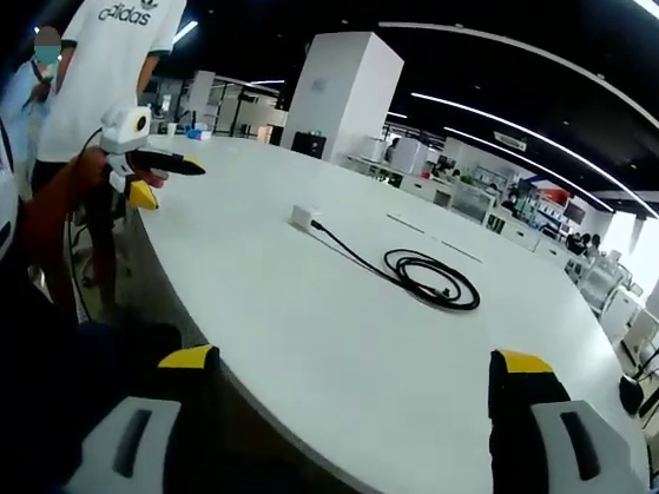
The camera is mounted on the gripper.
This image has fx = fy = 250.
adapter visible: Yes
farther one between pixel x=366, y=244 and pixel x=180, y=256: Pixel x=366, y=244
